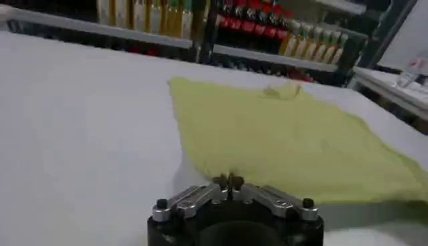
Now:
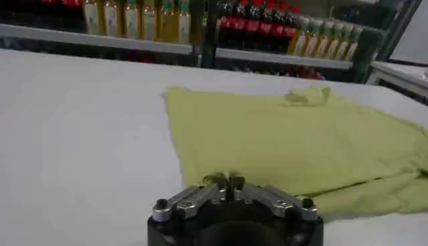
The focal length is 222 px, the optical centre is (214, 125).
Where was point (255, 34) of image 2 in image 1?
[250, 34]
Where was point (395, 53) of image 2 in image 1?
[382, 60]
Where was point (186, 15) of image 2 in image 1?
[189, 13]
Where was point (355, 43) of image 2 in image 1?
[341, 49]
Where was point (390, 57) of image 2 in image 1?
[378, 64]
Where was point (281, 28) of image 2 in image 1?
[274, 30]
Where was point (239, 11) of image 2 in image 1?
[237, 12]
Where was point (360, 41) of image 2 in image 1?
[346, 47]
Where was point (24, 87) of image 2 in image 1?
[64, 70]
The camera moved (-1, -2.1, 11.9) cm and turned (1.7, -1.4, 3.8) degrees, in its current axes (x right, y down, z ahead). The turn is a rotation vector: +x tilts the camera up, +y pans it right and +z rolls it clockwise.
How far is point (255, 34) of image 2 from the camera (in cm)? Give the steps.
Same point in image 1: (250, 34)
Lens distortion: small
Without the rotation = (250, 34) rotated by (-1.7, 1.4, -3.8) degrees = (249, 39)
Disparity in x = 249 - 255 = -6 px, too small to triangulate
Depth by eye: about 109.2 cm
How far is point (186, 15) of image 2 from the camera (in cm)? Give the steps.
Same point in image 1: (189, 13)
Lens distortion: small
Without the rotation = (189, 13) rotated by (-1.7, 1.4, -3.8) degrees = (188, 23)
Disparity in y = 23 - 15 = 8 px, too small to triangulate
Depth by eye: about 96.0 cm
